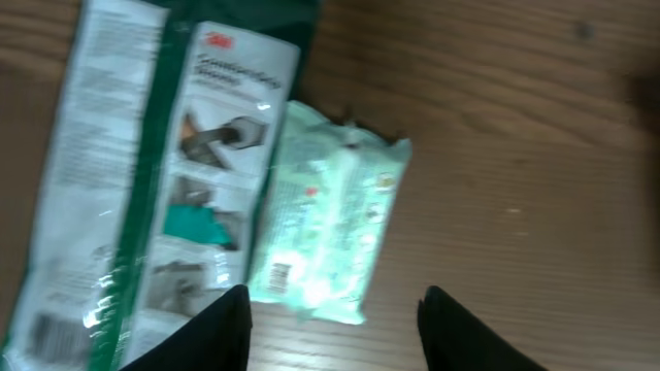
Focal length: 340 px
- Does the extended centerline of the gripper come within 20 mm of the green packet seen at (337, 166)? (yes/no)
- yes
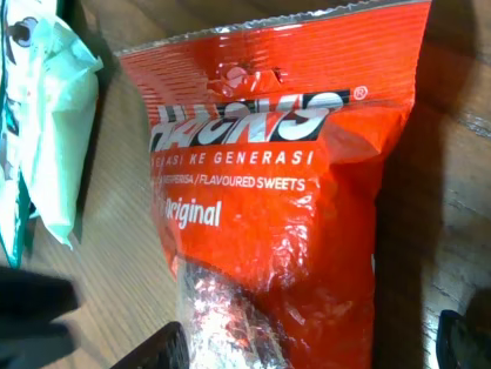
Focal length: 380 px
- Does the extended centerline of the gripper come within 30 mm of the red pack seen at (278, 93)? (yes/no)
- no
